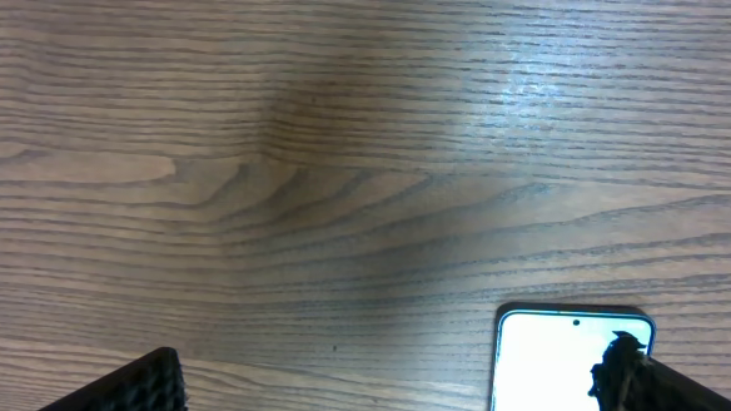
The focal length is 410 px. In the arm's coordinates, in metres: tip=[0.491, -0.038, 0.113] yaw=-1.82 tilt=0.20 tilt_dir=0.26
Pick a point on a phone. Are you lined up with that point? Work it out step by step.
Phone: pixel (552, 337)
Spot straight below the gripper: (402, 229)
Offset right in the picture ≈ 0.081 m
Offset up in the picture ≈ -0.055 m
Picture right, in the arm's axes = (cos(yaw), sin(yaw)) = (cos(-1.82), sin(-1.82)) = (-0.247, -0.969)
Picture up, in the arm's axes = (-sin(yaw), cos(yaw)) = (0.969, -0.247)
Move = offset right × picture right + offset up × picture up = 0.081 × (-0.247, -0.969) + (-0.055) × (0.969, -0.247) = (-0.073, -0.065) m
Target = tip + move = (0.491, -0.038) + (-0.073, -0.065) = (0.418, -0.103) m
Length of the move = √((-0.073)² + (-0.065)²) = 0.098 m
Lined up (within 0.02 m)? 0.098 ≥ 0.02, so no
